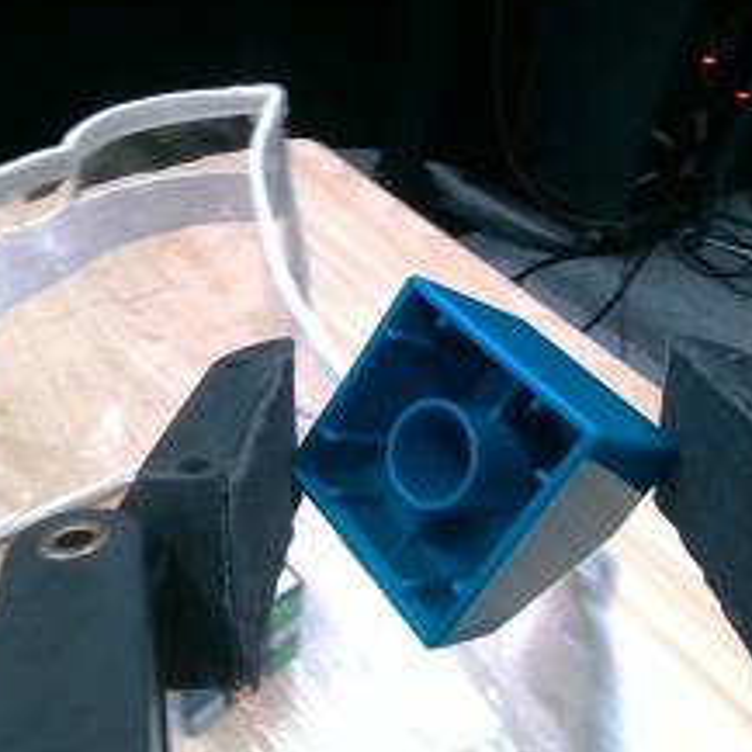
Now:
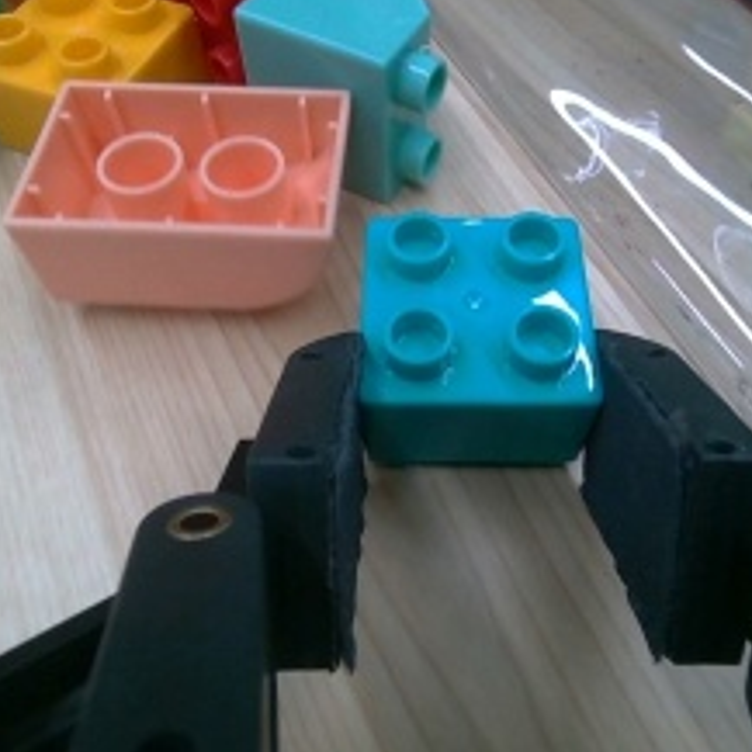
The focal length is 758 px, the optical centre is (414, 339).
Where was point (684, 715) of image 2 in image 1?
out of view
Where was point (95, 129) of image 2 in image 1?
out of view
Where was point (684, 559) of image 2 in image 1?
on the gripper
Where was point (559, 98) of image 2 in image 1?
out of view
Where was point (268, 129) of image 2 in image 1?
out of view
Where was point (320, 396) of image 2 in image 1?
on the gripper
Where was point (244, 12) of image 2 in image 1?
out of view
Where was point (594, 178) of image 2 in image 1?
out of view
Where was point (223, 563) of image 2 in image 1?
on the gripper
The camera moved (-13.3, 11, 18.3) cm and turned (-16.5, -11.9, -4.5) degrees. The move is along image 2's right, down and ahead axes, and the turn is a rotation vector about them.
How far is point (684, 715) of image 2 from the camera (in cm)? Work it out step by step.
In image 1: out of view, so can't triangulate
Depth ≈ 9.6 cm
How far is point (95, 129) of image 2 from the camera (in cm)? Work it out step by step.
In image 1: out of view, so can't triangulate
Depth ≈ 12.4 cm
